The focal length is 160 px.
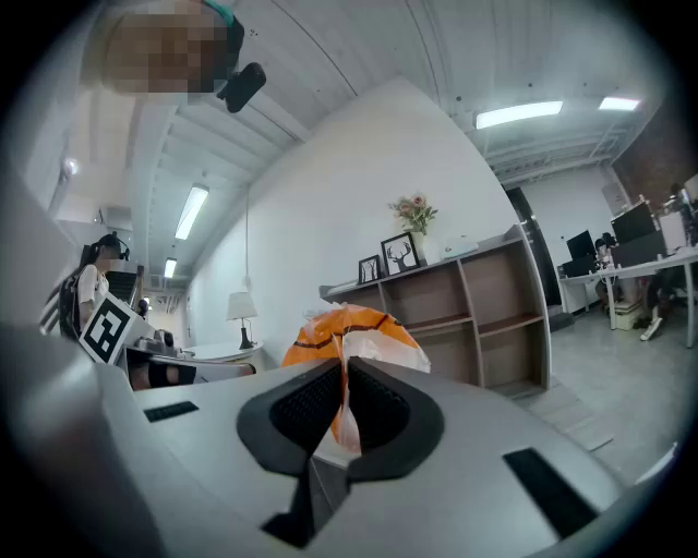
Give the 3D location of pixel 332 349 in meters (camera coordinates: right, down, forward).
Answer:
(-0.013, 0.054, 0.116)

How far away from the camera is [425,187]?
724 mm

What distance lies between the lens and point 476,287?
578 mm

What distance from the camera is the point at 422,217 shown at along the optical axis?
604 millimetres

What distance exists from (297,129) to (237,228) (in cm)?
134.4

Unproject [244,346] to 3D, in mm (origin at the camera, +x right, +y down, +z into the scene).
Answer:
(-684, 454, 925)

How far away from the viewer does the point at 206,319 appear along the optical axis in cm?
223.8

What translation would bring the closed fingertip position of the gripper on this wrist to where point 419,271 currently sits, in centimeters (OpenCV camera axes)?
(27.6, -7.1, 49.9)

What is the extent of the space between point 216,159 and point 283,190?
998mm

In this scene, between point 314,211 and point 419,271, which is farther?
point 314,211

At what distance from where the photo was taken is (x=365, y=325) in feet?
0.40

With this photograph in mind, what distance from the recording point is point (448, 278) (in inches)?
25.31

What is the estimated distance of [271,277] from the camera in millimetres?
1287

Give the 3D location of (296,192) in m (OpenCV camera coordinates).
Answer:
(-0.440, -0.696, 1.237)

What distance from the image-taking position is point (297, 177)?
1264 millimetres

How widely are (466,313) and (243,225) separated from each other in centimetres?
217.2

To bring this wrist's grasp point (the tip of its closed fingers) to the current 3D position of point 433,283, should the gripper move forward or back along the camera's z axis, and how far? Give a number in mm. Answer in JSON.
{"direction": "forward", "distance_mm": 568}

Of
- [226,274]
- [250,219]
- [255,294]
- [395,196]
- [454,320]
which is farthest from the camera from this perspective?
[226,274]

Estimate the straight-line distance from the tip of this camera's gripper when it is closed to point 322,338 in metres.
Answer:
0.02

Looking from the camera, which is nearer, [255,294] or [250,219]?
[255,294]

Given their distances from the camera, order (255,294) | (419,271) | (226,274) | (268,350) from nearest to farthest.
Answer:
(419,271) → (268,350) → (255,294) → (226,274)

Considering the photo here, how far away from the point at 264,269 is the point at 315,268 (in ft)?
2.02

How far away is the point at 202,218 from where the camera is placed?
200.3 cm

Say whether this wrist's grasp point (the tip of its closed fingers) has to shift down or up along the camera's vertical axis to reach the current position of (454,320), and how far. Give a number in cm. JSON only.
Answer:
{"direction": "down", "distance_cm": 10.4}

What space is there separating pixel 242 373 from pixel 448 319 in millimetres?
654

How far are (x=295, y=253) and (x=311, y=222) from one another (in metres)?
0.25
